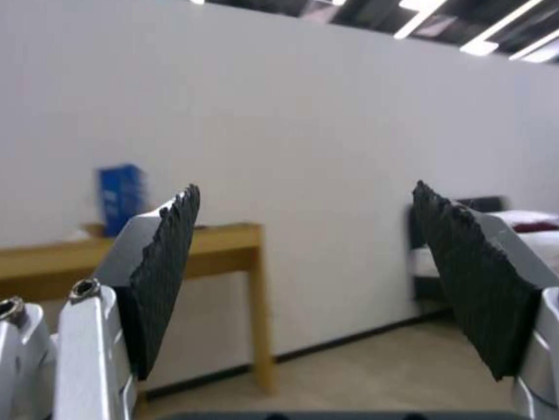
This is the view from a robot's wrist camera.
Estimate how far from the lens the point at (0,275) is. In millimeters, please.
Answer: 1471 mm.
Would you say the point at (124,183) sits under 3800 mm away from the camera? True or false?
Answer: True.
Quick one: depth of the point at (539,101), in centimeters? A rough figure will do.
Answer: 361 cm.
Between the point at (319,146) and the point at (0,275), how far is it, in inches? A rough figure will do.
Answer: 81 in.
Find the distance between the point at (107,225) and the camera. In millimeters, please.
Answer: 1698 mm.
